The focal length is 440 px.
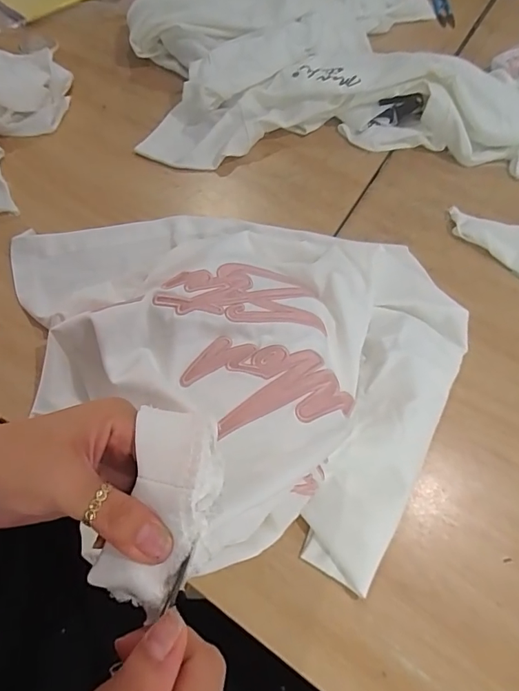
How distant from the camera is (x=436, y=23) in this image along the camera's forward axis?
76.4 centimetres

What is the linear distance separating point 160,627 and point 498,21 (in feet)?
3.487

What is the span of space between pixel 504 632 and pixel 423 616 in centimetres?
6.2

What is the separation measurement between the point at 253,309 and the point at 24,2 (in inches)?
34.89

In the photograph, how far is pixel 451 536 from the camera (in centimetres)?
41.5

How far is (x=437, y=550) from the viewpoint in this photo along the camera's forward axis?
0.409m

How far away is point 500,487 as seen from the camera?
43.9 centimetres

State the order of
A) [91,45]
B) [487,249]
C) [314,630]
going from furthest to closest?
[91,45] > [487,249] > [314,630]

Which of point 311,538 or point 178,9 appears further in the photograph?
point 178,9

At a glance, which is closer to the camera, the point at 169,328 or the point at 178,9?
the point at 169,328

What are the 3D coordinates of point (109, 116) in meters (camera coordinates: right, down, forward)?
(-0.226, -0.347, 0.608)

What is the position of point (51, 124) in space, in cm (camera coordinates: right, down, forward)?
(-30.5, -32.5, 58.3)

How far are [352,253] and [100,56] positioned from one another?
540 mm

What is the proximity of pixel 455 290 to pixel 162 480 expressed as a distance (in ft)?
1.433

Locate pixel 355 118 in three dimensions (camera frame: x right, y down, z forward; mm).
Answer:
(139, -330, 613)

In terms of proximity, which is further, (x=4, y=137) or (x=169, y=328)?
(x=4, y=137)

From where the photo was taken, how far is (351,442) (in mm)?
410

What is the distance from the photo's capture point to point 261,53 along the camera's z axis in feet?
1.996

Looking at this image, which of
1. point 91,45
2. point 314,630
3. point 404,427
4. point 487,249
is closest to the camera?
point 314,630

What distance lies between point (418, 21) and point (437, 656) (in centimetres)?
92.3

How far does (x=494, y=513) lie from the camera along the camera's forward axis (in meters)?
0.428

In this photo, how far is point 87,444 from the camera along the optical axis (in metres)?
0.210

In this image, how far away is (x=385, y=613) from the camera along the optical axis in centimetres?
38.4
